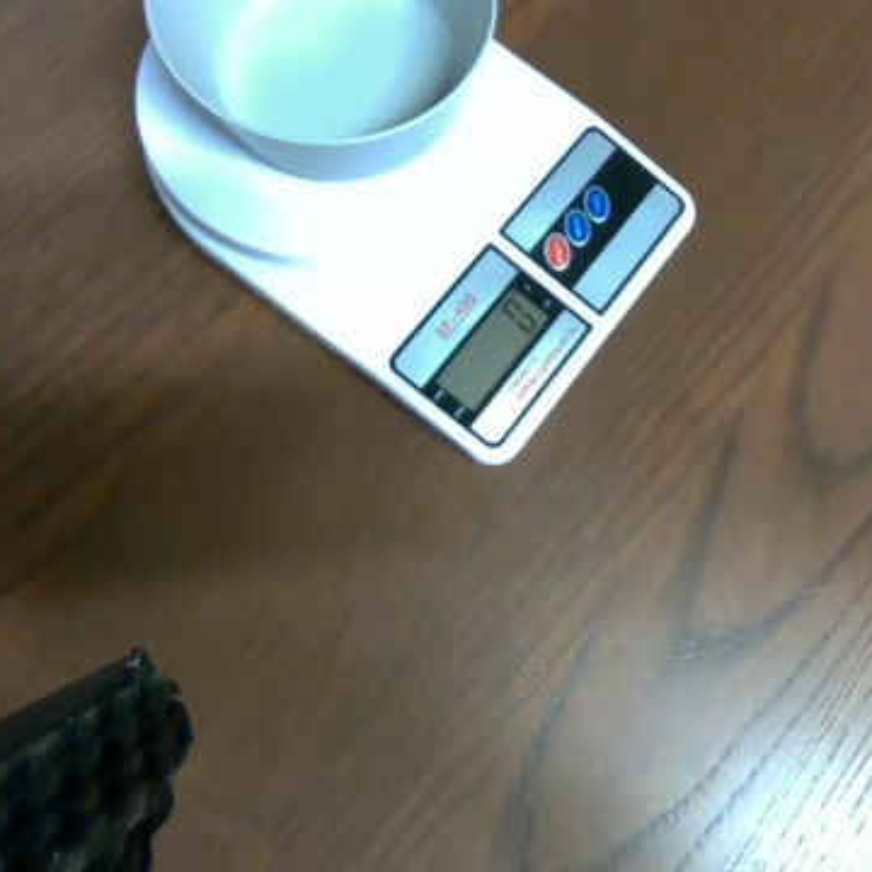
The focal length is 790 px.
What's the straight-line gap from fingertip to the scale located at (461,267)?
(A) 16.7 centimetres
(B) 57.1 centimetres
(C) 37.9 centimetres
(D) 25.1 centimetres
D
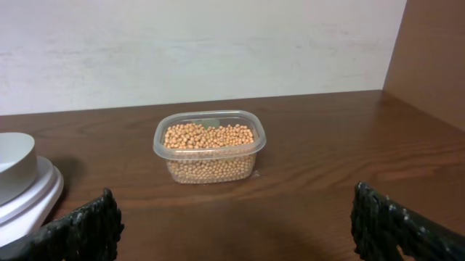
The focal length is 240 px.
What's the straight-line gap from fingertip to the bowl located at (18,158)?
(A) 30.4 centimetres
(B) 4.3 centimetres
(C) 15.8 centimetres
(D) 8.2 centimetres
A
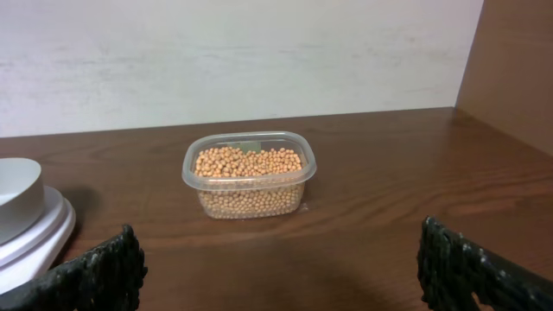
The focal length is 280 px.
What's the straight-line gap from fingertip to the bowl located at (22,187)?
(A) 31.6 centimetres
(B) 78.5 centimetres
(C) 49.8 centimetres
A
